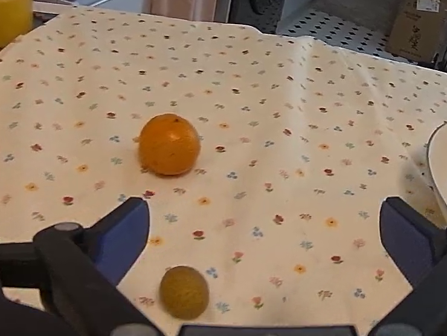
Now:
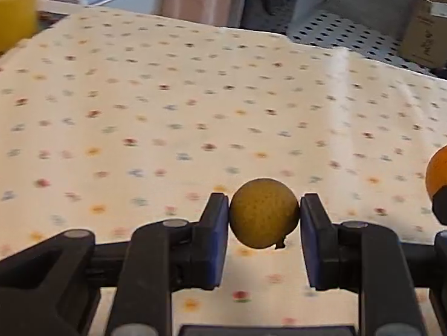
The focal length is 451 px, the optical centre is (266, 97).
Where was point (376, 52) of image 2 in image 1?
[363, 47]
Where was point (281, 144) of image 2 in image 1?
[242, 117]
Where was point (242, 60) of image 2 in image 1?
[213, 49]
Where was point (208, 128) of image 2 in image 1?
[179, 104]
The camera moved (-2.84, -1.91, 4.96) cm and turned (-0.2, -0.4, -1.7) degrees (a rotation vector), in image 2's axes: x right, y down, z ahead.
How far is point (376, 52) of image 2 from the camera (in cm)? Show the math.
Match in image 1: (363, 47)
Lens distortion: small
Without the rotation = (363, 47) rotated by (0.2, 0.4, 1.7) degrees = (368, 48)
Disparity in x = 368 − 376 = -8 px, too small to triangulate
Depth ≈ 244.8 cm
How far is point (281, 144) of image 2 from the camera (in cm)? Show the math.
Match in image 1: (242, 117)
Lens distortion: small
Without the rotation = (242, 117) rotated by (0.2, 0.4, 1.7) degrees = (245, 115)
Disparity in x = 245 − 281 = -36 px
Pixels from centre = 245 − 266 = -21 px
Depth = (focal length × move right − pixels from centre × move ahead) / disparity = (451 × (-2.84) − (-21) × 4.96) / (-36) = (-1280.84 − (-104.16)) / (-36) = -1176.68 / (-36) = 32.7 cm
